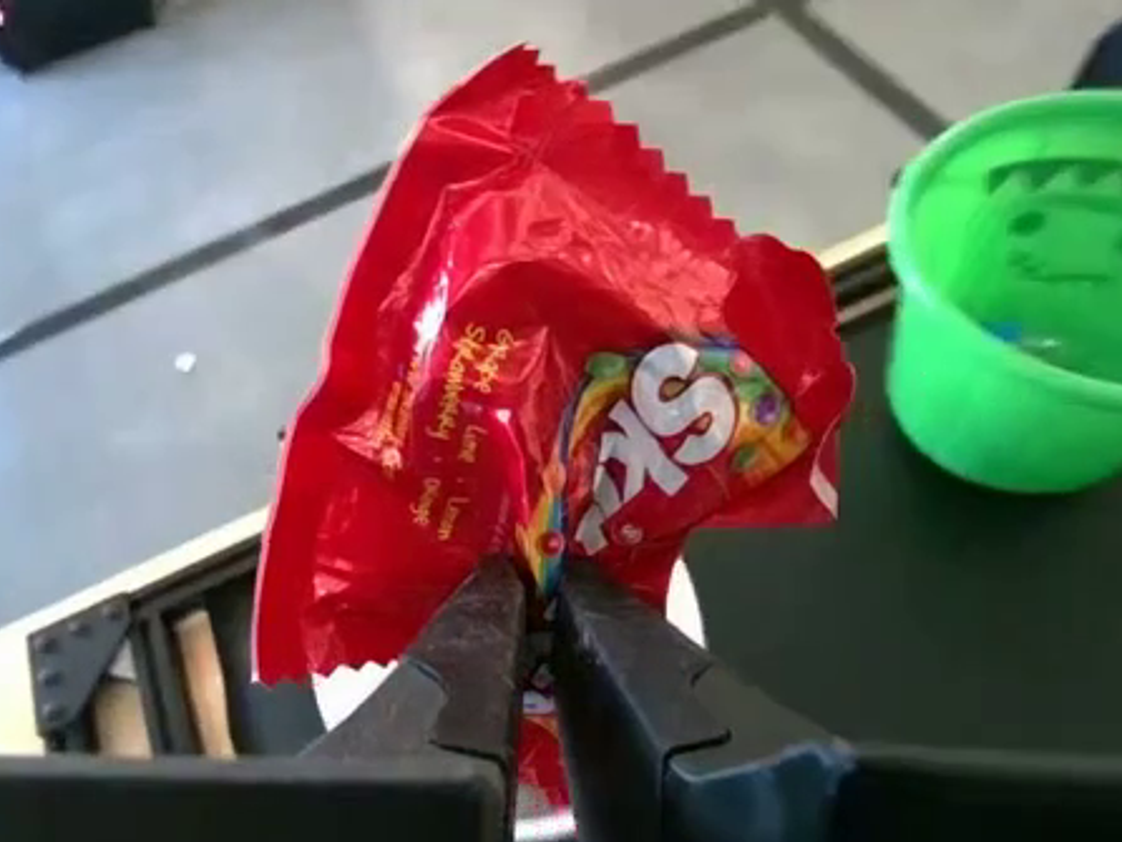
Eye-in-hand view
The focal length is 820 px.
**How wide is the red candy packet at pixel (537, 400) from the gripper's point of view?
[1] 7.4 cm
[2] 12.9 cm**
1

